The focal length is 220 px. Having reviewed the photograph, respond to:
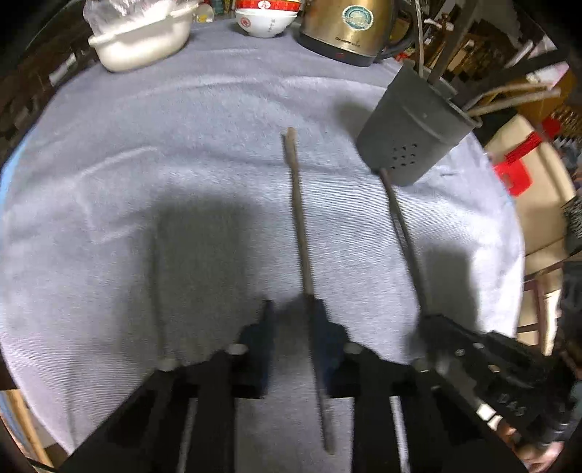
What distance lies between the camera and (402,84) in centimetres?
11.6

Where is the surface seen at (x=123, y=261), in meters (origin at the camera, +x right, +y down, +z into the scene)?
(-0.109, 0.008, 0.116)

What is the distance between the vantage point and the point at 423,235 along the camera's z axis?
17.7 centimetres

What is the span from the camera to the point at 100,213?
12.0 centimetres

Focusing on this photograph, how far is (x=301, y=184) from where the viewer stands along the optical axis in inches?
6.38

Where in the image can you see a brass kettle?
(349, 28)

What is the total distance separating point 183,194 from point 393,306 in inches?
6.68

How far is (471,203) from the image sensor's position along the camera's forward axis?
220 mm

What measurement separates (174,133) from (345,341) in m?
0.199

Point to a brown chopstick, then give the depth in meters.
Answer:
(299, 218), 0.153 meters

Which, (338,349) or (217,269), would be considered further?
(217,269)

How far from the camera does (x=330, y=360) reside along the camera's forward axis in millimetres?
80

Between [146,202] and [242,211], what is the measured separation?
72 millimetres

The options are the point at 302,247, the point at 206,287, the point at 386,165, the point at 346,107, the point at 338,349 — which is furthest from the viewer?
the point at 346,107

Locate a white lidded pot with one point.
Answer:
(142, 39)

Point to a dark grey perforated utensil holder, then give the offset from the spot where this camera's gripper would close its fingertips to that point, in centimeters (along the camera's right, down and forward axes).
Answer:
(415, 123), offset (9.1, -12.7, -0.5)

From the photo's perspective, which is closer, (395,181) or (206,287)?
(206,287)

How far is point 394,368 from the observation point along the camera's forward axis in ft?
0.240

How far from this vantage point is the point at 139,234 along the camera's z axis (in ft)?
0.408

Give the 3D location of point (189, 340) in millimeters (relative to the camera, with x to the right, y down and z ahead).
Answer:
(-59, 53, 113)

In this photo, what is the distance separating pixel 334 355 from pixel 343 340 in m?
0.011
